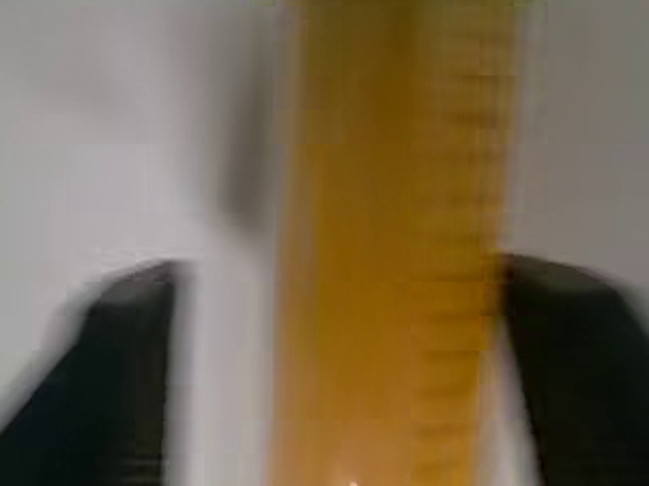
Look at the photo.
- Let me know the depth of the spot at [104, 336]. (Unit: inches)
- about 3.4 in
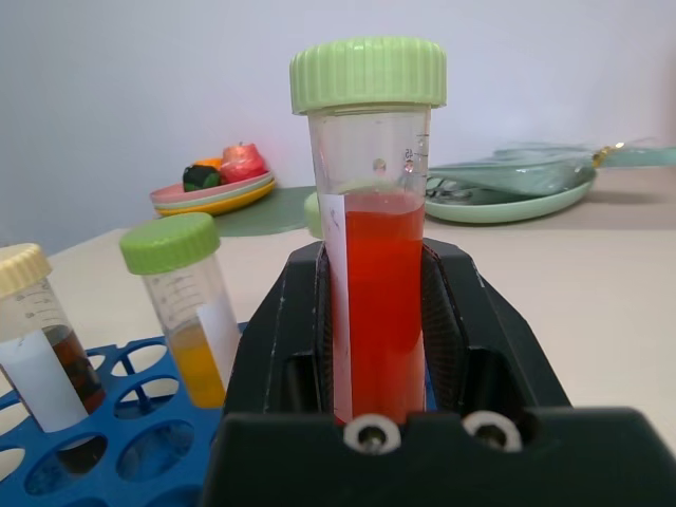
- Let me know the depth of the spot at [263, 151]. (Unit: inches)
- about 27.8 in
